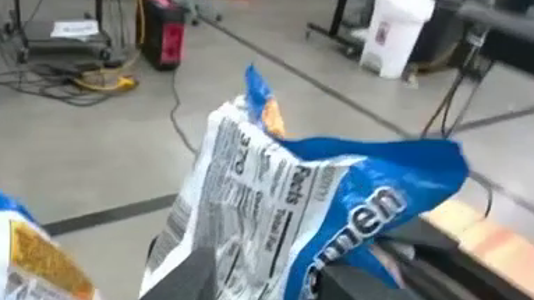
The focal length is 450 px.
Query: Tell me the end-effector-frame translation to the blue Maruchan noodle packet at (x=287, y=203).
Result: right 5 mm, then up 16 mm, then forward 1 mm
